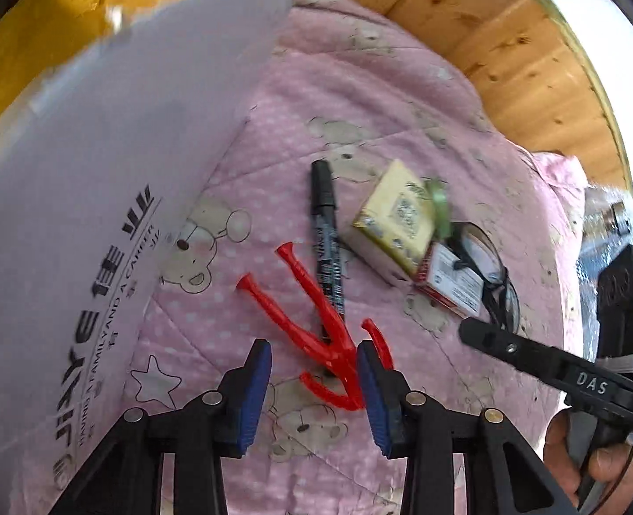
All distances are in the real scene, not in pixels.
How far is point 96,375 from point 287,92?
0.21m

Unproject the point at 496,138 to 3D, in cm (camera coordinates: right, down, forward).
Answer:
(25.7, -17.6, 30.0)

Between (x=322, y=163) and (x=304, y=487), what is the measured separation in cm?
21.3

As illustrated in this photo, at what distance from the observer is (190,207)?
138 mm

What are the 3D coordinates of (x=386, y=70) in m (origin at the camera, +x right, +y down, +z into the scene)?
(0.073, -0.197, 0.227)

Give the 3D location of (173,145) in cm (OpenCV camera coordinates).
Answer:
(-4.4, -3.5, 7.0)

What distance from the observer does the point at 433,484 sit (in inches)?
1.63

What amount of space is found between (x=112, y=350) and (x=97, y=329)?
2.5 centimetres

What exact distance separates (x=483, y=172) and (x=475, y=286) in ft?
0.52

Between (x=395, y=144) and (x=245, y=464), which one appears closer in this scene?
(x=245, y=464)

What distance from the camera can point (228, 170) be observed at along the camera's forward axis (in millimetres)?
156

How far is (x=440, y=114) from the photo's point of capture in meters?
0.26

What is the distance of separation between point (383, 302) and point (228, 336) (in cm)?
10.2

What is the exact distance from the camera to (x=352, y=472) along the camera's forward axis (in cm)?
13.9

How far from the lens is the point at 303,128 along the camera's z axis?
0.18 m

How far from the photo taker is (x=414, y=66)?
22.5 centimetres

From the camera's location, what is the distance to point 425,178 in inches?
8.79

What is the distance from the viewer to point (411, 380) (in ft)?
0.56

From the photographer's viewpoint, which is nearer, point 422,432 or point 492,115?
point 422,432

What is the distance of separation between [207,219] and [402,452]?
14.4cm

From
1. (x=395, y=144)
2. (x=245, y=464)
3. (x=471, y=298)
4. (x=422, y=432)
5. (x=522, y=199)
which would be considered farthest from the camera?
(x=522, y=199)

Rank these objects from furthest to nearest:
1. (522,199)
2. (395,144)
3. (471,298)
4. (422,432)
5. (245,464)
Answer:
1. (522,199)
2. (395,144)
3. (471,298)
4. (245,464)
5. (422,432)

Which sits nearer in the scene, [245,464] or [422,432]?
[422,432]
